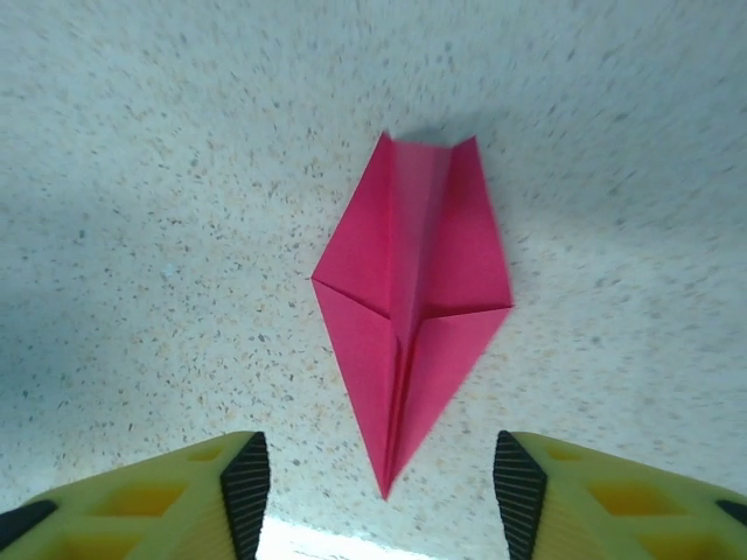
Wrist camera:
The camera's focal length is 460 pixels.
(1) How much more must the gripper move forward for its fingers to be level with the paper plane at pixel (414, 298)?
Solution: 149 millimeters.
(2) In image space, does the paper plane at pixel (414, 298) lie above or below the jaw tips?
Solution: Above.
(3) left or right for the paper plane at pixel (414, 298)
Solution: Right.
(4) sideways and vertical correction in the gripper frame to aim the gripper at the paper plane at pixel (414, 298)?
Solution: Right: 19 millimeters, then down: 43 millimeters.
